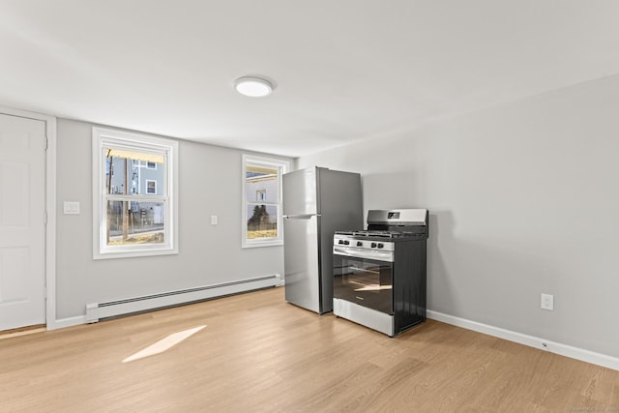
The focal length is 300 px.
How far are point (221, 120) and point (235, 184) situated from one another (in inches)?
54.6

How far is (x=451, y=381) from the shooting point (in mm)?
2051

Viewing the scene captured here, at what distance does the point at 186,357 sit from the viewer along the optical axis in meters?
2.42

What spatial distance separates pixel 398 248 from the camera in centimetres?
291

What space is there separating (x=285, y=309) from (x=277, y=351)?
1.15 meters

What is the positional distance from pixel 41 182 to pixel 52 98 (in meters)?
0.96

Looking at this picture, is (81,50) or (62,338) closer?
(81,50)

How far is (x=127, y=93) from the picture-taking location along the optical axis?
2518 millimetres

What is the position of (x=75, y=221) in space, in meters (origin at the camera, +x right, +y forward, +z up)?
(-2.53, 3.22, -0.16)

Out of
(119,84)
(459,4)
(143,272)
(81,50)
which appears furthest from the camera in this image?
(143,272)

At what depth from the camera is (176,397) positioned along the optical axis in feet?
6.22

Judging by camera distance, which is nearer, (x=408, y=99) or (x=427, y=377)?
(x=427, y=377)

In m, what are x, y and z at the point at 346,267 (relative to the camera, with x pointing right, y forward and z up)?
(0.42, 3.32, -0.68)

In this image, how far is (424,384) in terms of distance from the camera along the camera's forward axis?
6.63ft

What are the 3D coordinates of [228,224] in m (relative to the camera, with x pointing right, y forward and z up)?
(-1.19, 4.38, -0.27)

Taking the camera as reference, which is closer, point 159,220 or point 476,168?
point 476,168

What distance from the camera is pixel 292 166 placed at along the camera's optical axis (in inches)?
206

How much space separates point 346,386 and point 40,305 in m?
3.18

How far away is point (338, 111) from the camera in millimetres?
3000

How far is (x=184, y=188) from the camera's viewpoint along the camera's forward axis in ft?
13.1

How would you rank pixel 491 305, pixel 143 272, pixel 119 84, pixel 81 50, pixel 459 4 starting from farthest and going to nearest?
pixel 143 272 → pixel 491 305 → pixel 119 84 → pixel 81 50 → pixel 459 4

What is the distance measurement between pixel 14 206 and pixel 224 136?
2223 millimetres

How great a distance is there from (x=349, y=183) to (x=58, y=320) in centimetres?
356
